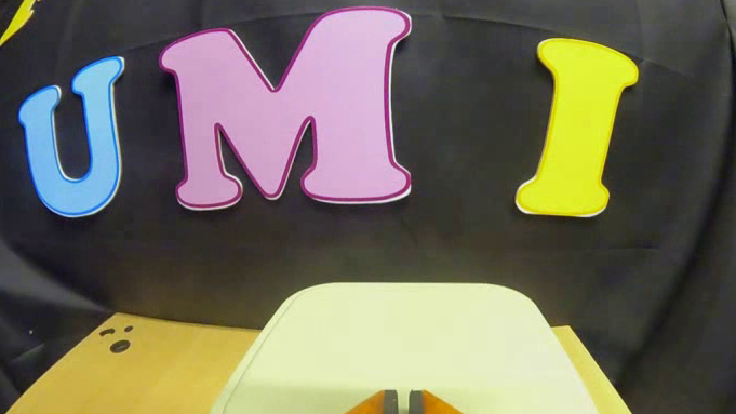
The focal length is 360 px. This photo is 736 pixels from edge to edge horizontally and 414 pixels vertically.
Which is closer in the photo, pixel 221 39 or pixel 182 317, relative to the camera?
pixel 221 39

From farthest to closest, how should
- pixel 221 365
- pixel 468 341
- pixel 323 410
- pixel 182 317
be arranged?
pixel 182 317 > pixel 221 365 > pixel 468 341 > pixel 323 410

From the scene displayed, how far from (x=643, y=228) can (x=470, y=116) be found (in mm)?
375

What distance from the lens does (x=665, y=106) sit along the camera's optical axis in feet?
1.219

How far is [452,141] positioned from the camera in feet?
1.451

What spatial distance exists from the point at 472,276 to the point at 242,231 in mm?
378

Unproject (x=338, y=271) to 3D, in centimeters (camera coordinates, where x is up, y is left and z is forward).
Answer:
(-11.7, 4.8, 54.6)

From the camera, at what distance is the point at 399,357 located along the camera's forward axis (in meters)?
0.193

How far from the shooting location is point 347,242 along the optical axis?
518mm

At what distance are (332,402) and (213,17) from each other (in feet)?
1.723

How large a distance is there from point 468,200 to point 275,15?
401 mm

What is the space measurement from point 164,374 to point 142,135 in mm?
500

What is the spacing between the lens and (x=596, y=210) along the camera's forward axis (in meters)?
0.455

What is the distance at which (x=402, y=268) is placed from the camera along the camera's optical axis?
53.1 centimetres

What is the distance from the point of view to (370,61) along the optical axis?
40.8 cm

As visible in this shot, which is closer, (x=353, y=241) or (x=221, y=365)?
(x=353, y=241)

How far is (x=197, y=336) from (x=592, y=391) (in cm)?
80.2

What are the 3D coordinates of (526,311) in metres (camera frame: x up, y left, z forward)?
(-0.089, -0.122, 0.235)

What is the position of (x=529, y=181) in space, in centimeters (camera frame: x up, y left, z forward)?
(4.7, -22.6, 45.2)

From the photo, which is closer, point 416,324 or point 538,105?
point 416,324

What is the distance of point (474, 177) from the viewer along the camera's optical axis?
45.9cm

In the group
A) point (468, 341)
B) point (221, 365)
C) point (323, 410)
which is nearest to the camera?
point (323, 410)

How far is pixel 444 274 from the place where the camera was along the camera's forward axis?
0.530m
